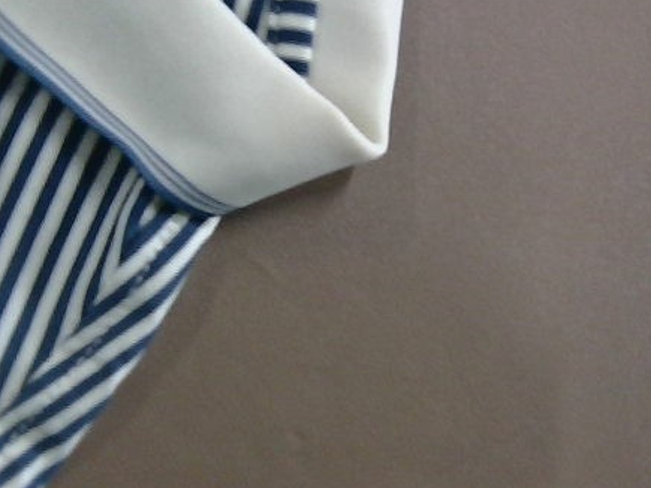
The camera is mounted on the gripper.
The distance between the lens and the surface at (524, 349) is 0.171 m.
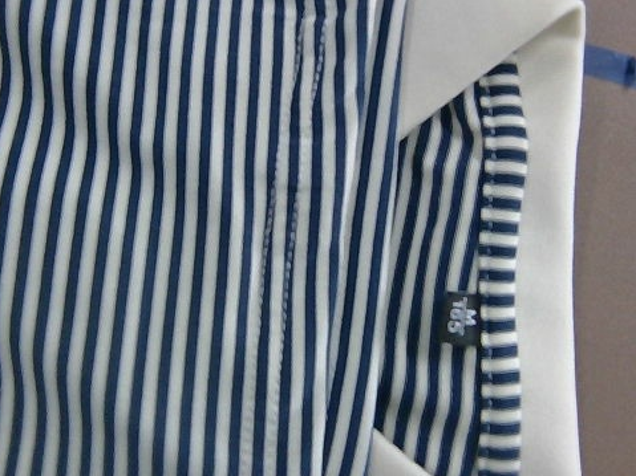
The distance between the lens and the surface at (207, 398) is 0.158 m.
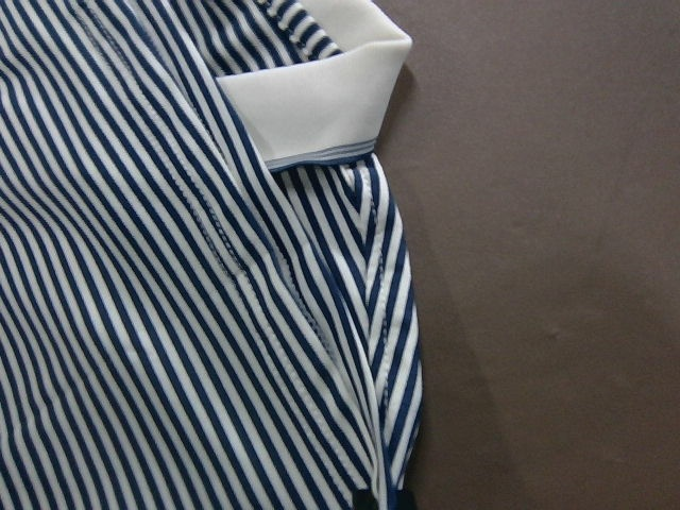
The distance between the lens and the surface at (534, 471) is 0.151 m.
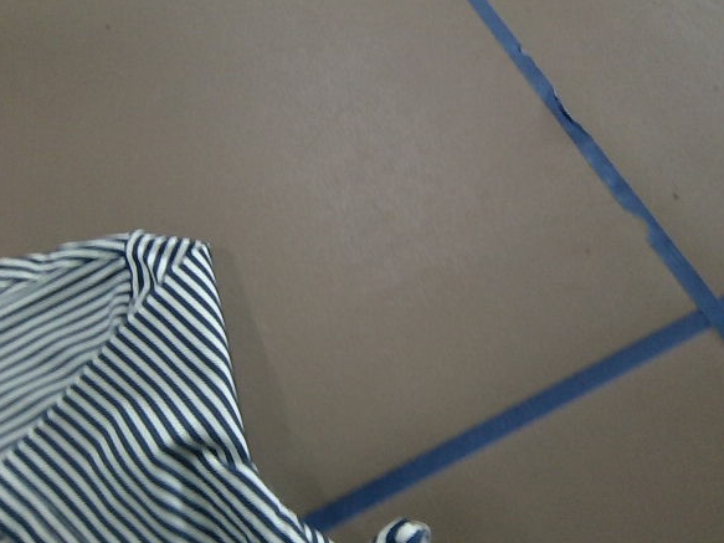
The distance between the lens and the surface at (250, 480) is 0.235 m.
